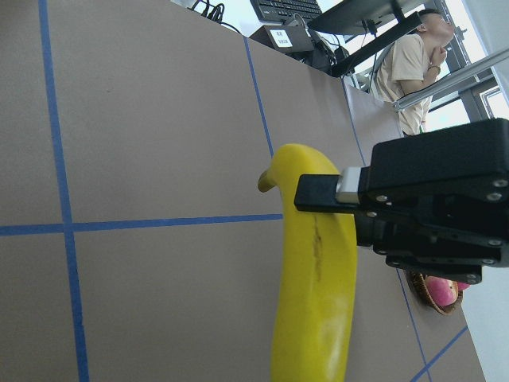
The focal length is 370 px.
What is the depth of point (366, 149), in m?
1.06
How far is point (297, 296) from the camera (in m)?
0.23
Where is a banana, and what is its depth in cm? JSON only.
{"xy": [319, 324], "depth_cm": 22.4}
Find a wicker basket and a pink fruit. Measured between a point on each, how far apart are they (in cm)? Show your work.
Wicker basket: pixel (425, 298), depth ≈ 98.1 cm
Pink fruit: pixel (442, 290), depth ≈ 96.8 cm
Offset across the image ≈ 4.7 cm
Depth offset = 98.1 - 96.8 = 1.3 cm
Total distance = √(offset across the image² + depth offset²) = √(4.7² + 1.3²) = 4.9 cm
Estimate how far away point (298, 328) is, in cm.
22.3
